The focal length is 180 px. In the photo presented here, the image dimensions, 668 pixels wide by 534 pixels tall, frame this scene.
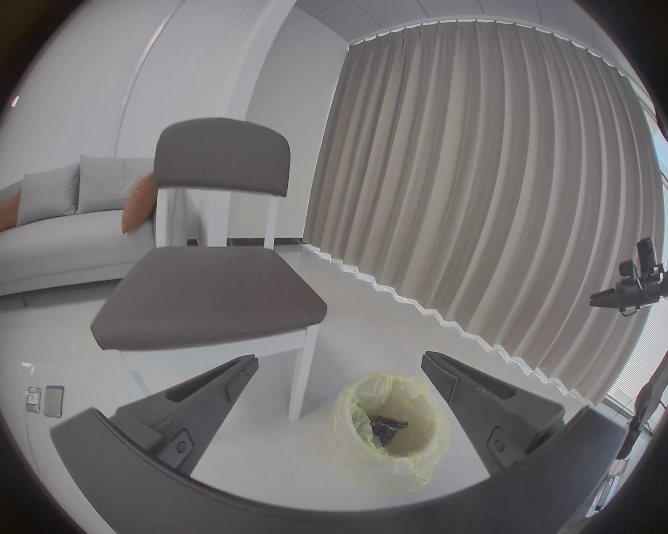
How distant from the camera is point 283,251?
1.954 metres

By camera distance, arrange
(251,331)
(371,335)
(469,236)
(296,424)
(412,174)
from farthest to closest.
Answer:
(412,174)
(469,236)
(371,335)
(296,424)
(251,331)

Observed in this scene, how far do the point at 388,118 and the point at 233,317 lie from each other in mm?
1986

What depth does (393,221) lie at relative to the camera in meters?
1.504

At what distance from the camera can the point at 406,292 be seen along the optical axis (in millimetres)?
1447

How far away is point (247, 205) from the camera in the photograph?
5.546 feet

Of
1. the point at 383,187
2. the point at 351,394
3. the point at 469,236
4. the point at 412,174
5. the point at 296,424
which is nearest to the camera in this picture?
the point at 351,394

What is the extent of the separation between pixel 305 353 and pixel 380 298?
45.52 inches

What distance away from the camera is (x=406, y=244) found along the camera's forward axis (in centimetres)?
146.8

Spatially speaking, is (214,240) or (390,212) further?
(390,212)

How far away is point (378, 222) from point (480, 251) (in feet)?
2.865

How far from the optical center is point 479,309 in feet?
3.382

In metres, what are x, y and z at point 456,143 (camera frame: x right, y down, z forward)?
(0.936, -0.961, 1.046)

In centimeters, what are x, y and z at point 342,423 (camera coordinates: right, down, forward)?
(1.5, 31.4, 29.2)

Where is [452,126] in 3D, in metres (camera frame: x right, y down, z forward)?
(0.904, -1.102, 1.004)

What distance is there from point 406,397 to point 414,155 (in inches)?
62.39

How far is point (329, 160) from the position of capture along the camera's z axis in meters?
1.919

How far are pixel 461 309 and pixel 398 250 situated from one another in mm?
695

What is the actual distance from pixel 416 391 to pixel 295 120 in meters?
2.421

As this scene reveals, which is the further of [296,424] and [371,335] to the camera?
[371,335]

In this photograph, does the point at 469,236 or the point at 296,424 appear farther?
the point at 469,236

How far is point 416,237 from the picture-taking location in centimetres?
136.3

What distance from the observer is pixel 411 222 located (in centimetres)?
141.1
